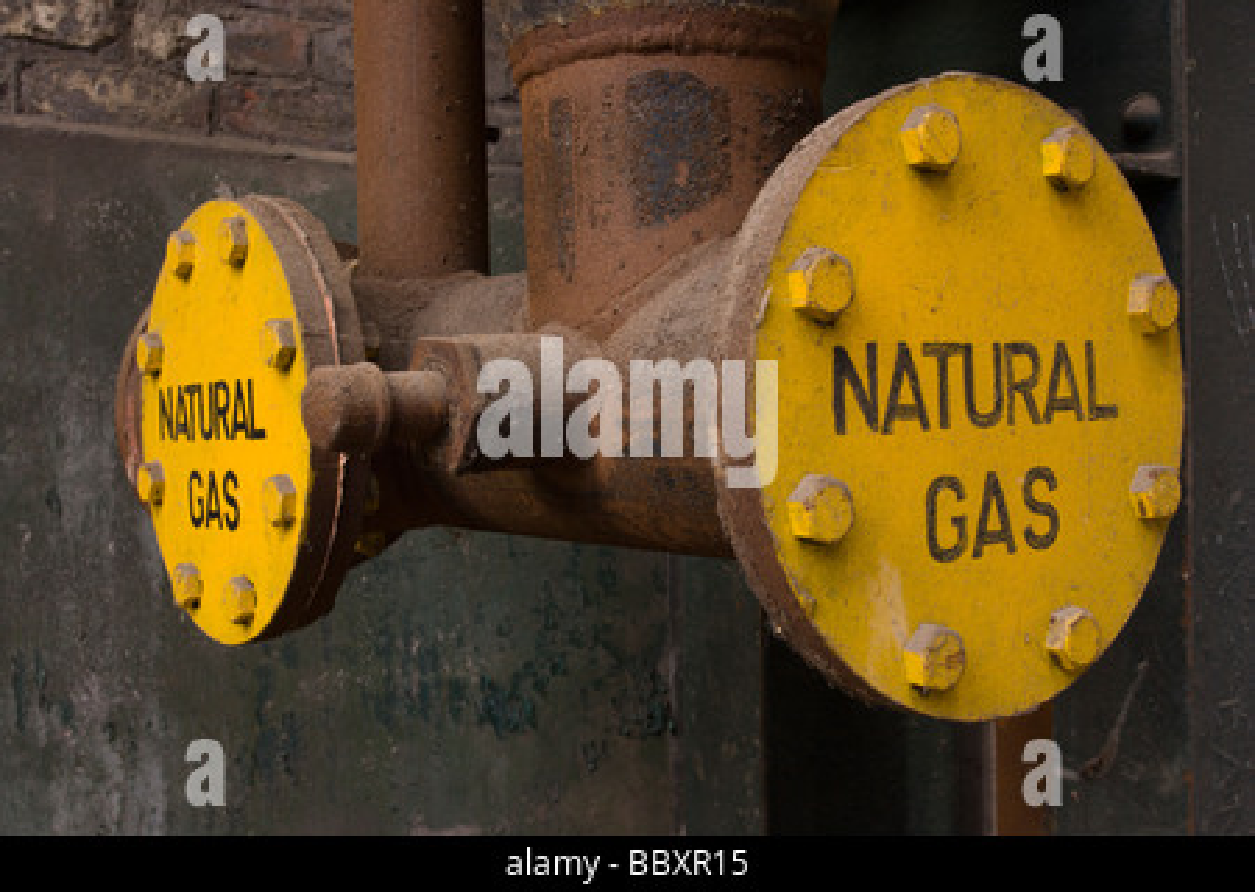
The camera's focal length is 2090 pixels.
Can you tell if the large yellow flange cover at <957, 400> is closer to the camera than the spot at pixel <238, 505>?
A. No B. Yes
=> B.
In this picture, how far from the camera is the spot at pixel <614, 380>?
A. 59.2 cm B. 103.2 cm
=> B.
Guess how far the spot at pixel <534, 107> is from the lens.
A. 112.3 cm B. 55.1 cm
=> A.
What's the depth of the spot at pixel <1072, 439> in this frame?
A. 59.9 cm B. 97.9 cm
=> B.
Kindly provide the distance between the large yellow flange cover at <957, 400> and the spot at pixel <614, 380>.
A. 5.8 cm B. 10.2 cm C. 17.8 cm
=> C.
